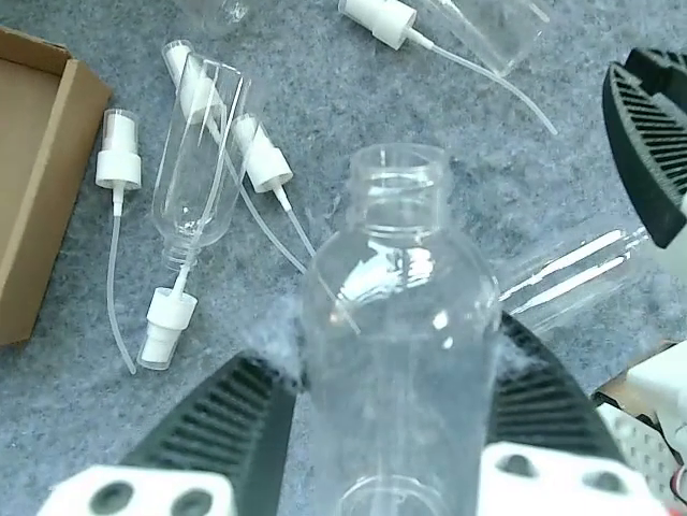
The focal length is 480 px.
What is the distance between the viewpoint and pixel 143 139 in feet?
0.953

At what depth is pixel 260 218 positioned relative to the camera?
0.286 m

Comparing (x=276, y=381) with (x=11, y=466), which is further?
(x=11, y=466)

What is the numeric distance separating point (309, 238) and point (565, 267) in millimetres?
148

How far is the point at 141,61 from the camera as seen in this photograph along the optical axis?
0.958ft

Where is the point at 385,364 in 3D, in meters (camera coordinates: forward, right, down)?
(0.108, 0.010, 0.024)

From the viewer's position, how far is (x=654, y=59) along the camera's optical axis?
0.182m

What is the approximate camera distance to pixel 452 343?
103mm

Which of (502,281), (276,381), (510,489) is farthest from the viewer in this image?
(502,281)

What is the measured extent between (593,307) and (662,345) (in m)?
0.045

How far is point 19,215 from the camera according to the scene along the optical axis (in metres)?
0.259

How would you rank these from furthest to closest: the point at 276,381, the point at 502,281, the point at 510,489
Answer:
the point at 502,281, the point at 276,381, the point at 510,489

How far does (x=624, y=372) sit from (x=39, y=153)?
0.350 metres

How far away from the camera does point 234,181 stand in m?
0.287

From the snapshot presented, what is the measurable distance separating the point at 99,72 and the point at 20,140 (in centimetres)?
6.2

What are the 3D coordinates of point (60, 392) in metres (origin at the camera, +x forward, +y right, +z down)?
(0.285, -0.165, 0.080)

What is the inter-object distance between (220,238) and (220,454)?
0.212 metres

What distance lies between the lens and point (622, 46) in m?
0.282

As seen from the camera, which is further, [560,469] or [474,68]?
[474,68]

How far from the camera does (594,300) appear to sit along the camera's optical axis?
276 mm

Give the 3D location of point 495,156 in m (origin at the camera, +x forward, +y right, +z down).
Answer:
(0.282, 0.089, -0.058)

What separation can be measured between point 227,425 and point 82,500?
27 millimetres

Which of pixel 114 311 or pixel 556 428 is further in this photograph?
pixel 114 311
